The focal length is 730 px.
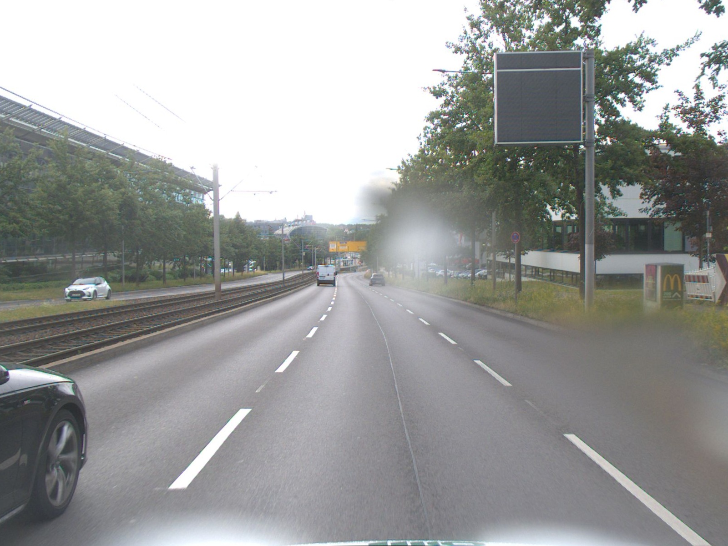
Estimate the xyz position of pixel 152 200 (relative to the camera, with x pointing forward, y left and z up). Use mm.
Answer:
(79726, 22700, 7408)

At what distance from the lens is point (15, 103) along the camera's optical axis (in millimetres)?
70816

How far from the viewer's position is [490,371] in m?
11.3

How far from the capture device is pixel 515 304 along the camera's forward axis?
25.7 meters

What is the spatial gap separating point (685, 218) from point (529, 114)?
1748cm

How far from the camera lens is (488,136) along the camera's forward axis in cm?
2402

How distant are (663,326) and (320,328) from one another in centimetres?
865

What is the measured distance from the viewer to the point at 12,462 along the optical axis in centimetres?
396

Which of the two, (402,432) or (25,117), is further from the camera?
(25,117)

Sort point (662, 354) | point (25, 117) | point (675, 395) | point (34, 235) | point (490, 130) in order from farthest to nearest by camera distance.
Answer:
point (25, 117) > point (34, 235) > point (490, 130) > point (662, 354) > point (675, 395)

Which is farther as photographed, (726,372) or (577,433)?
(726,372)

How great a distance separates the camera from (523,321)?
23386 mm

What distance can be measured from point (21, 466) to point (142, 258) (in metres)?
78.1

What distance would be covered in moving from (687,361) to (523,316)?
39.9 feet

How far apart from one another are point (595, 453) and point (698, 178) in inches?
1155

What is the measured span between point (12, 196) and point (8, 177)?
9.79 feet

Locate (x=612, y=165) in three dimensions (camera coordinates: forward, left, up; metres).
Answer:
(21.18, -7.24, 2.98)

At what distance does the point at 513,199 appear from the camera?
3248 cm

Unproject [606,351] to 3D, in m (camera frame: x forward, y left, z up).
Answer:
(14.59, -4.85, -1.49)

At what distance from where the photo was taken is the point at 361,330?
19.2 meters

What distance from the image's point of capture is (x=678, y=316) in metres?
15.7

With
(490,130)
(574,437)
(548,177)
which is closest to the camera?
(574,437)

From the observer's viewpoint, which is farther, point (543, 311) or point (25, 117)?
point (25, 117)
